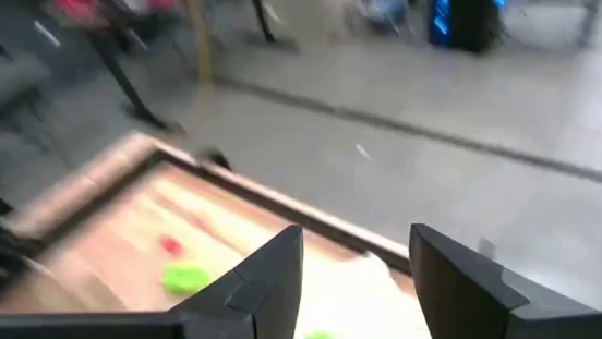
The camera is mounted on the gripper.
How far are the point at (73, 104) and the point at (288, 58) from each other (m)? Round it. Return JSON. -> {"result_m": 2.1}
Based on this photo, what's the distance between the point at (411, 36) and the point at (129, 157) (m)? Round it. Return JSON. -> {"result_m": 3.0}
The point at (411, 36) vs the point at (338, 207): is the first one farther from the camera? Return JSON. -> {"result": true}
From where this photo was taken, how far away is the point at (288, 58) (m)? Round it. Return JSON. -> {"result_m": 3.4}
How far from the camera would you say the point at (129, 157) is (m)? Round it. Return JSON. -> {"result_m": 0.9}
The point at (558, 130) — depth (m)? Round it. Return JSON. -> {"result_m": 2.0}
